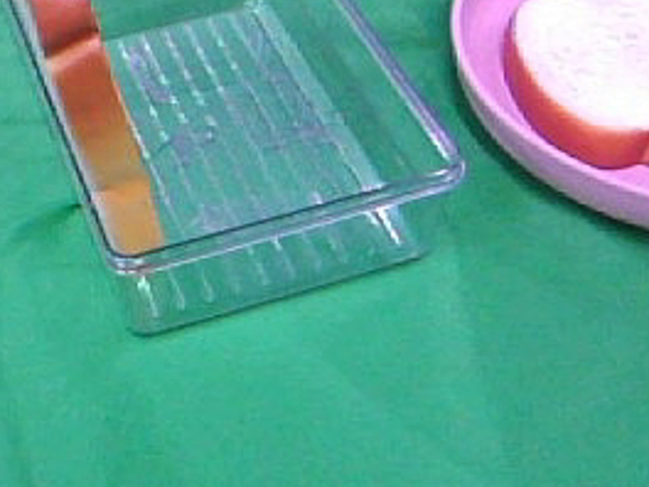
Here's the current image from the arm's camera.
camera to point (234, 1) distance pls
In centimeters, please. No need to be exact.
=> Approximately 57 cm.
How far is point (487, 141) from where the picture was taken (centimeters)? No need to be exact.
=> Approximately 52 cm.
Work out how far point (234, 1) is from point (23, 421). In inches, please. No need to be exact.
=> Approximately 10 in.
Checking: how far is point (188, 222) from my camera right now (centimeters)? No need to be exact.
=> Approximately 48 cm.
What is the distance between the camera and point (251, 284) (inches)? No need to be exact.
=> Approximately 18 in.
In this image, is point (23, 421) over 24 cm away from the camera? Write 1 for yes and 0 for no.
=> 1
